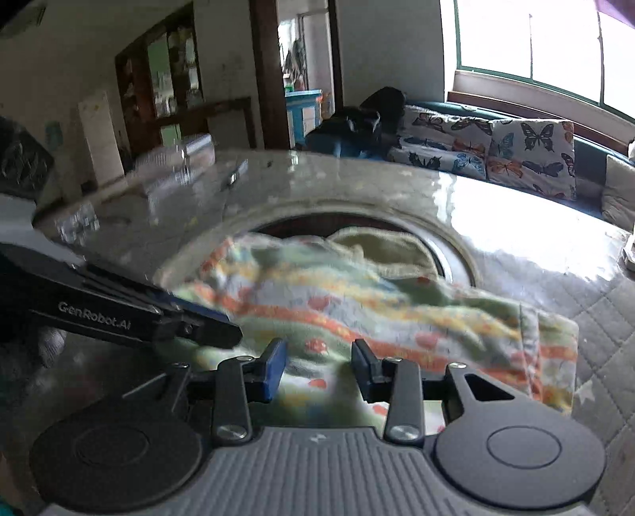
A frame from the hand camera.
What distance is the point at column 266, row 137 from the camera at, in m? Just the number.
2.5
What's the distance to the point at column 414, row 87 from the camera position, in m? Just the number.
1.6
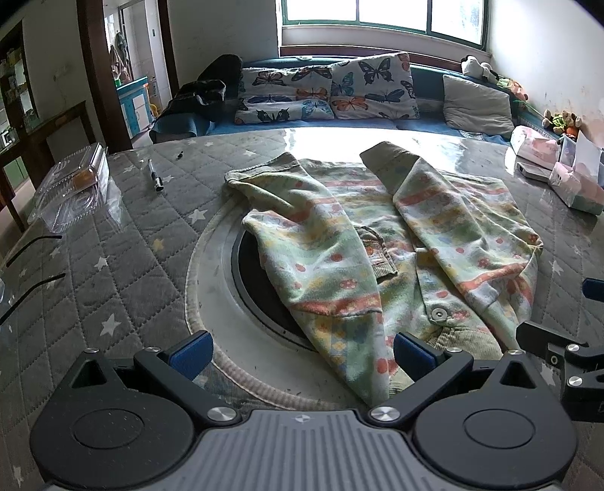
What distance is the point at column 463, row 144 from the camera at, in m? Just the number.
0.5
What's the distance to the point at column 187, row 161 from the camera position, in m? Just the number.
0.4
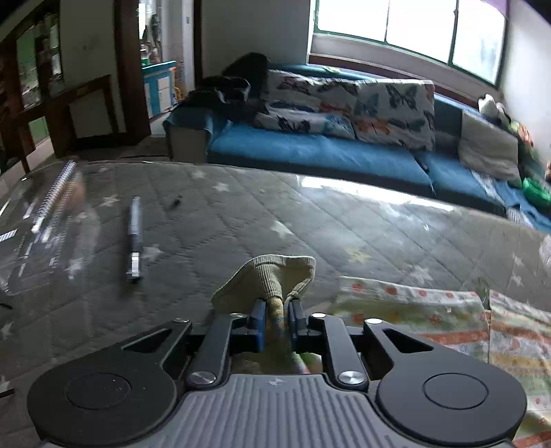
What distance is the point at column 445, row 94 from the camera at, in m? Just the number.
1.5
What's the distance to the point at column 379, row 59 from the camera position, in m? Just the number.
1.7
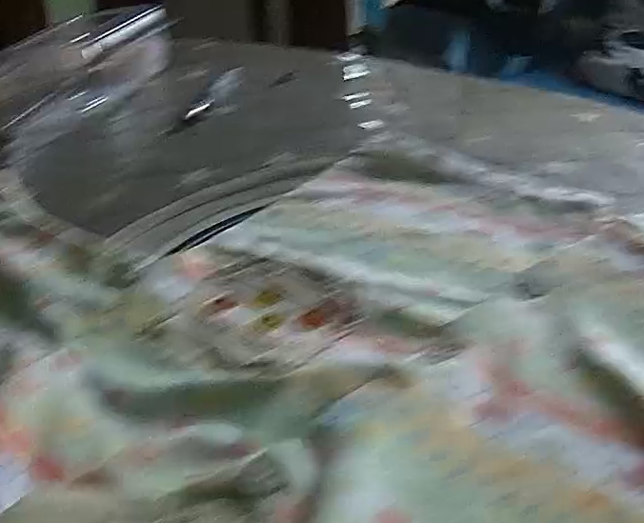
What distance is the point at column 84, row 288 from the camera at, in m? Just the number.
0.4
What's the distance to the point at column 472, row 198 from the camera position, in m? Just the number.
0.4
